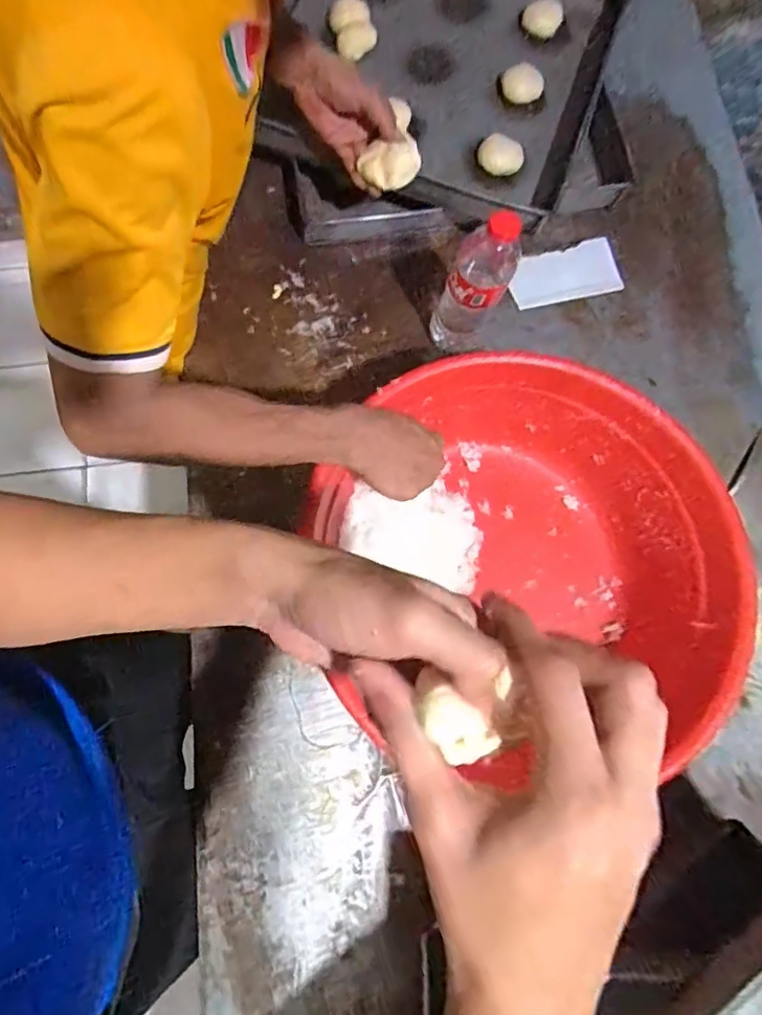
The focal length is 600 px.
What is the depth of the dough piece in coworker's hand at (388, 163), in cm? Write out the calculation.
Endpoints: (356, 163), (421, 163)
True size ≈ 7.6 cm
Size in pixels = 421 − 356 = 65 px
Distance from the camera = focal length × true size ÷ size in pixels = 600 × 7.6 ÷ 65 = 70.2 cm
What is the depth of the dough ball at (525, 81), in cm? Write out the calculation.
Endpoints: (499, 84), (544, 84)
True size ≈ 6.2 cm
Size in pixels = 544 − 499 = 45 px
Distance from the camera = focal length × true size ÷ size in pixels = 600 × 6.2 ÷ 45 = 82.7 cm
